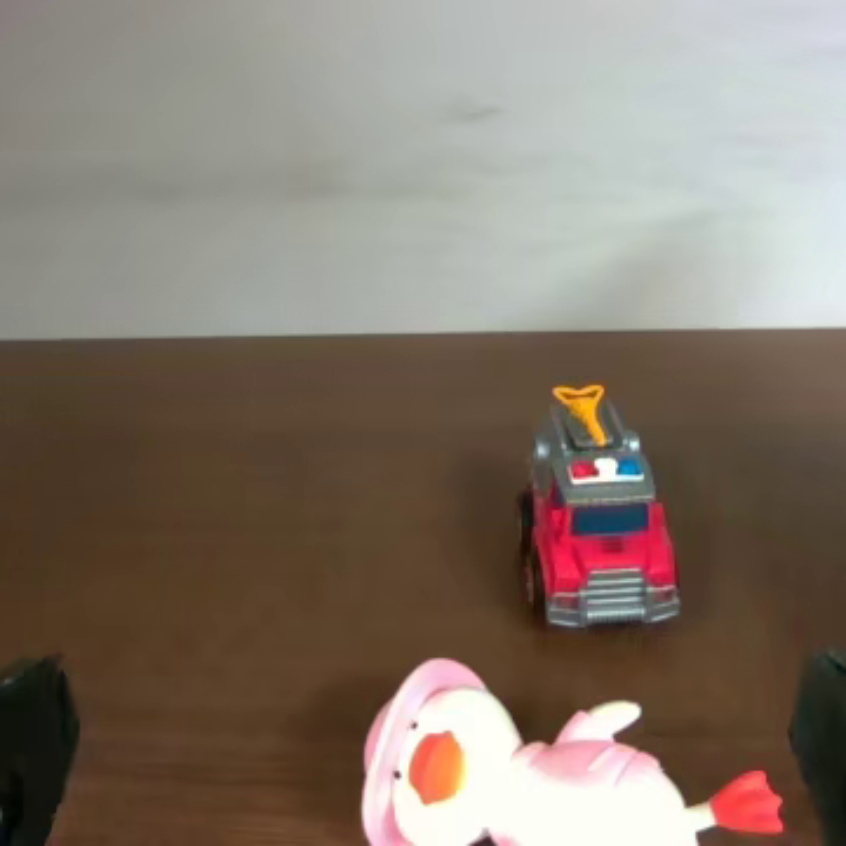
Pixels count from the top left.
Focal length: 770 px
For the fingertips to be even with the truck seen at (595, 544), the arm must advance 200 millimetres.
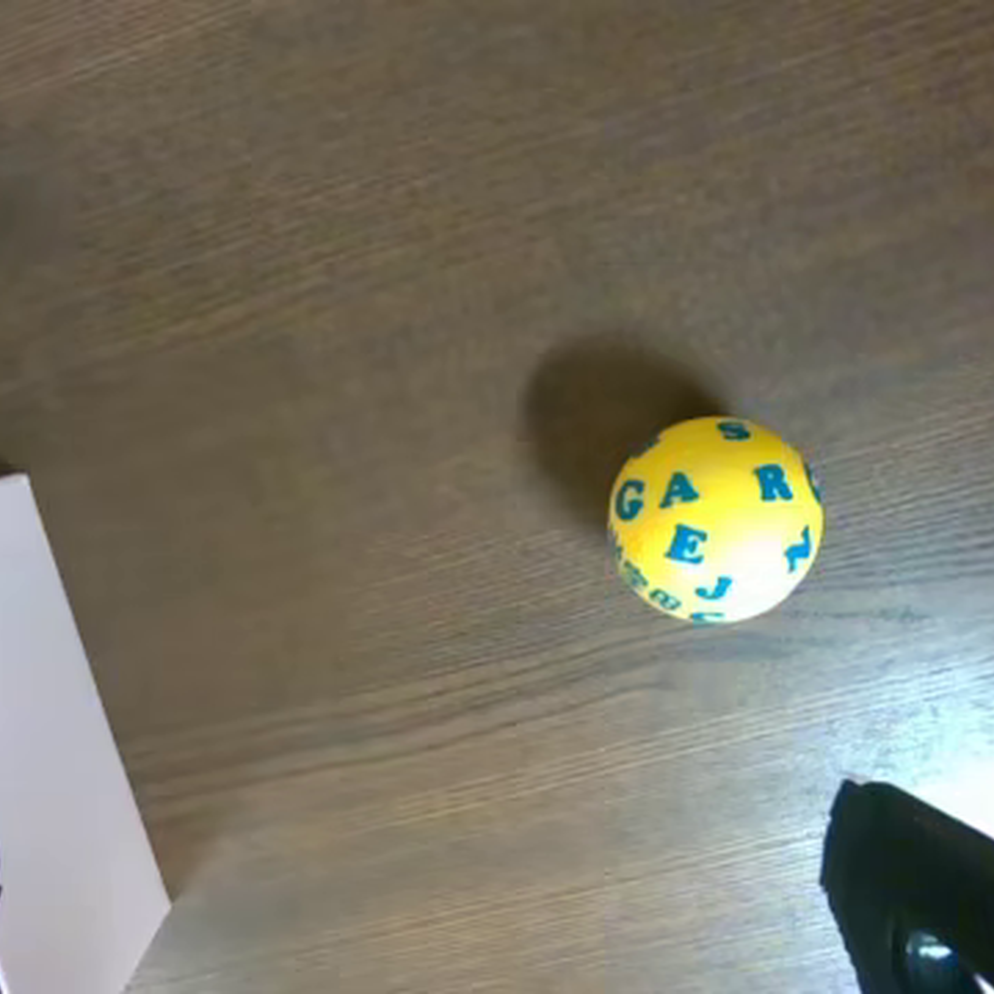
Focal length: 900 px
For the fingertips to be even with the yellow ball seen at (713, 492), the arm must advance 168 millimetres.
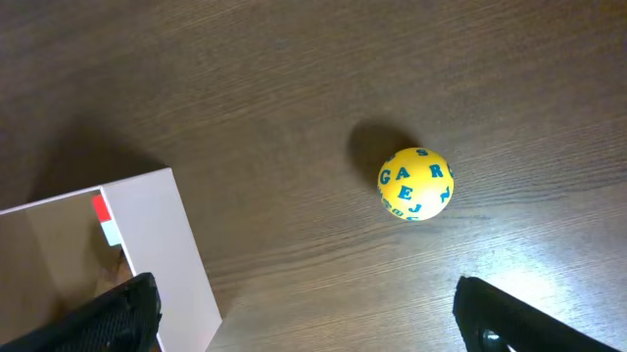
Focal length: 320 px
For the fingertips to be even with the yellow ball seen at (416, 185), the arm must advance 163 millimetres.
